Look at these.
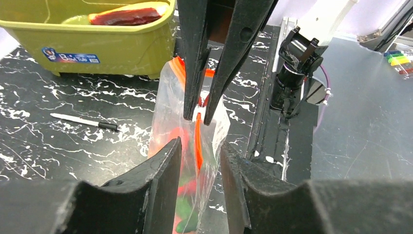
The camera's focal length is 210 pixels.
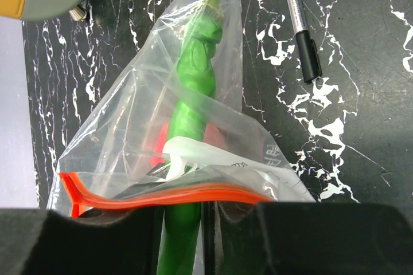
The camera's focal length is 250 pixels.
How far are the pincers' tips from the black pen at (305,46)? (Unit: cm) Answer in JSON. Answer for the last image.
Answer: {"answer_cm": 15.2}
